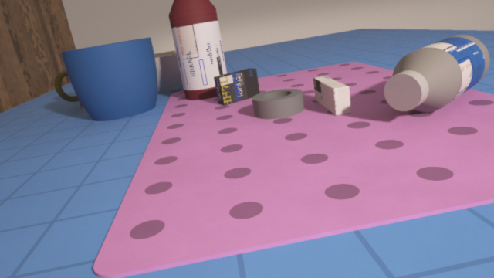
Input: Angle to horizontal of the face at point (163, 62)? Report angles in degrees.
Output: 67
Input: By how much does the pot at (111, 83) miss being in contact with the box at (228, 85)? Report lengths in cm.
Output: 9.9
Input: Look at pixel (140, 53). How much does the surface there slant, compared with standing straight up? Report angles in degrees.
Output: 1
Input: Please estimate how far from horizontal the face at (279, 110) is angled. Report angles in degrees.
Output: 90
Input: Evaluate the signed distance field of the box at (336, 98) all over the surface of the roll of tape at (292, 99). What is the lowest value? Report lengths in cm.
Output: 1.9
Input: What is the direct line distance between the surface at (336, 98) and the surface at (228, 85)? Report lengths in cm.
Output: 16.6
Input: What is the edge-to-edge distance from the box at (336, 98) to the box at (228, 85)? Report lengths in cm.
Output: 9.9
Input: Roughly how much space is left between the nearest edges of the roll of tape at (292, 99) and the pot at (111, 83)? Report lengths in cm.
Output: 17.8
